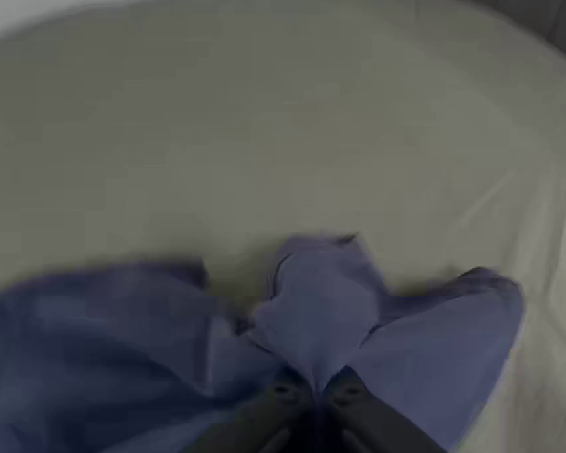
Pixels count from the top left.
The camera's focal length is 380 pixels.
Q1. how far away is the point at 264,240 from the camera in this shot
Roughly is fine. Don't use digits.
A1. nine inches

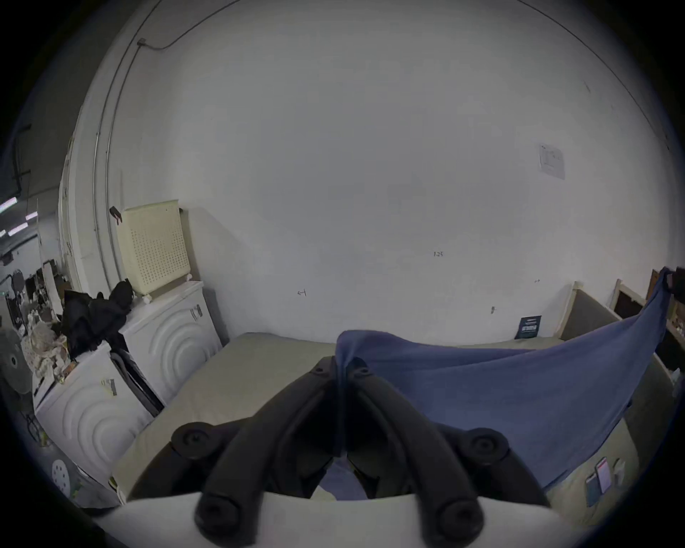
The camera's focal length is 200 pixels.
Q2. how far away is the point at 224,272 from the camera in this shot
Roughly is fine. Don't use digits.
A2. forty-two inches

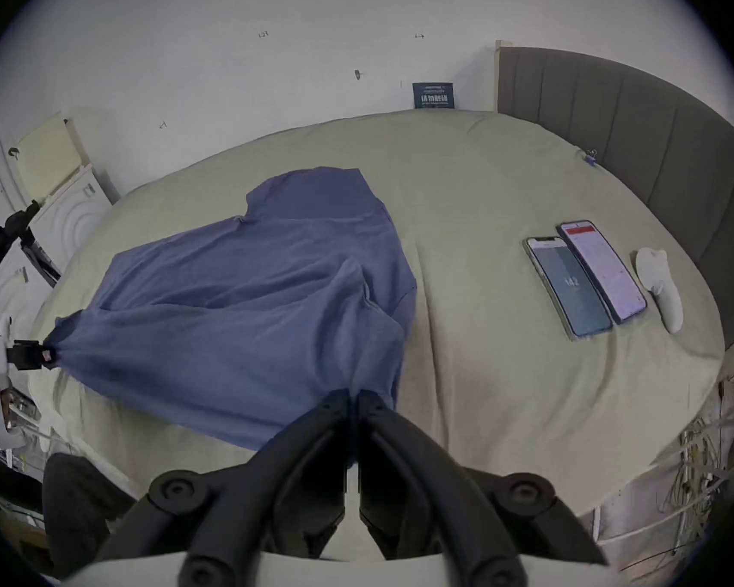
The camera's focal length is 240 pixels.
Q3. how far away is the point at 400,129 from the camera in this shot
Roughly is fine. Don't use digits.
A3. twenty-three inches

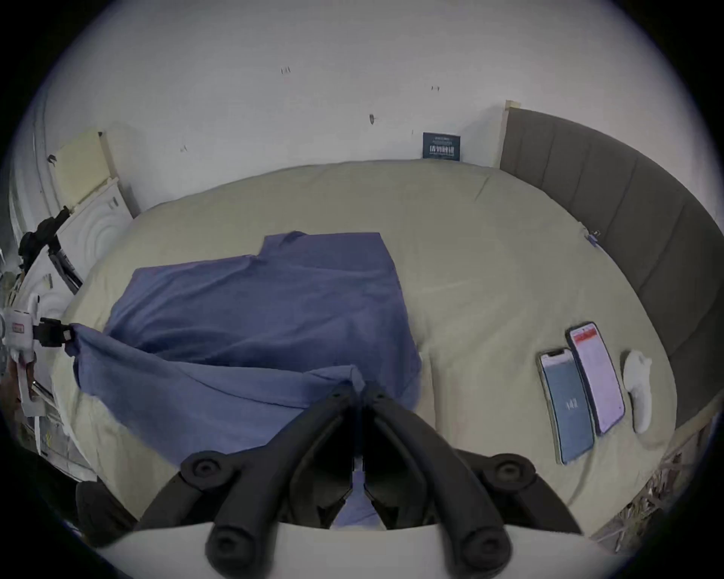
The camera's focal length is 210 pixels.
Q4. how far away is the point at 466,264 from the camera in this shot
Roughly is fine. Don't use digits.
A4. twelve inches

